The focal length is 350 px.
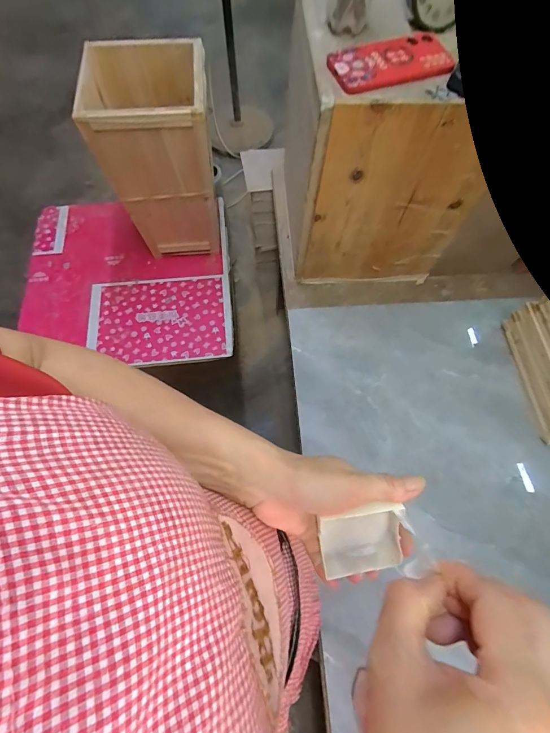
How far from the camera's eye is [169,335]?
99.9 cm

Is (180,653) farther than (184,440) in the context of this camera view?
No

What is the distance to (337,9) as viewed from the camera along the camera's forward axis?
19.02 inches

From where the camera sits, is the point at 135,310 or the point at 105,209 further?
the point at 105,209

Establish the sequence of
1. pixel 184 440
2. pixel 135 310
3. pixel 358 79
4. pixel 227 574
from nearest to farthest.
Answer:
1. pixel 227 574
2. pixel 184 440
3. pixel 358 79
4. pixel 135 310

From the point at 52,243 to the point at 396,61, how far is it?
41.91 inches

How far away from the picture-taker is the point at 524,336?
2.155ft

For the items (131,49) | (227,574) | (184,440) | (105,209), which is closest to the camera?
(227,574)

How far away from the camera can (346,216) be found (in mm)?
599

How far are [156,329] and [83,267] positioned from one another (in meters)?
0.314

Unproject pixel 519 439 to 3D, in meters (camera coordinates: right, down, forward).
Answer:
(0.459, 0.137, 0.652)

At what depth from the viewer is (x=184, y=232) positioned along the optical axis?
101.9 centimetres

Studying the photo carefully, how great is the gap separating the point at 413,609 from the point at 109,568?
15.4 centimetres

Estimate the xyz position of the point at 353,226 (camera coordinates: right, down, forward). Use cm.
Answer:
(14.1, -25.1, 62.2)

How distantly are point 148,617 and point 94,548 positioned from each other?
1.31 inches

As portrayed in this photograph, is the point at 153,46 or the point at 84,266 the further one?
the point at 84,266

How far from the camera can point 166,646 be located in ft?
0.442

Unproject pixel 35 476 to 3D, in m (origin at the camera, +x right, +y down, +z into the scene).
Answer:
(-0.095, 0.043, 0.137)

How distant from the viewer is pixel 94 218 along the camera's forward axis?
1.108m

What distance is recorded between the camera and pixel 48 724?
4.08 inches

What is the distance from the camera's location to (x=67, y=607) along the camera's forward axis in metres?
0.121

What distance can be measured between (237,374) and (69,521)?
1.271 m

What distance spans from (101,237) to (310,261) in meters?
0.740
